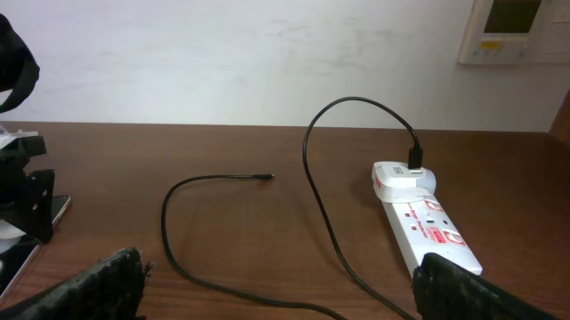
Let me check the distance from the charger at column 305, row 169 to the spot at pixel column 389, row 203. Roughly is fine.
roughly 15 centimetres
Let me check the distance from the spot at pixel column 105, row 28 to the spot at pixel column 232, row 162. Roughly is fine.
roughly 36 centimetres
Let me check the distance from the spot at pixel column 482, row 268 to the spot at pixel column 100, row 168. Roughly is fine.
roughly 55 centimetres
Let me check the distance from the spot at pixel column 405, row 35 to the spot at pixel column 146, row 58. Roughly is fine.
roughly 50 centimetres
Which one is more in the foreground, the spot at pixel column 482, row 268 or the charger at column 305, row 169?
the spot at pixel column 482, row 268
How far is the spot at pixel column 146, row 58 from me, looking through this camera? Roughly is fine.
roughly 57 centimetres
